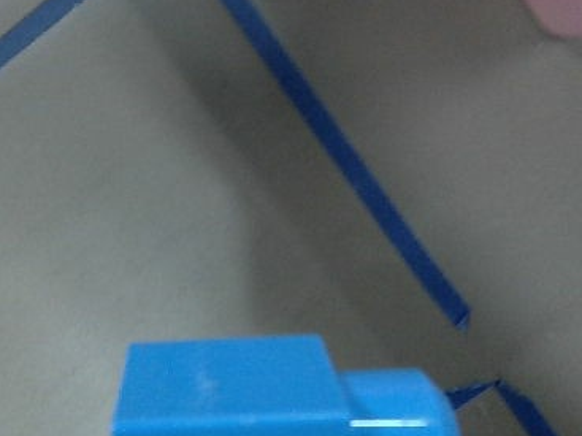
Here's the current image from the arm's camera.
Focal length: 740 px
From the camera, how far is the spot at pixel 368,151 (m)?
0.319
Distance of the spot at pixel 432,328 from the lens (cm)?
33.1
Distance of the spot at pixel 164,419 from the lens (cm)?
10.4
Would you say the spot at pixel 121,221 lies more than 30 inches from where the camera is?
no
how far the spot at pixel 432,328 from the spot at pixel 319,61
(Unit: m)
0.127
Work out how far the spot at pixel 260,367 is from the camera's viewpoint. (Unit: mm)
119
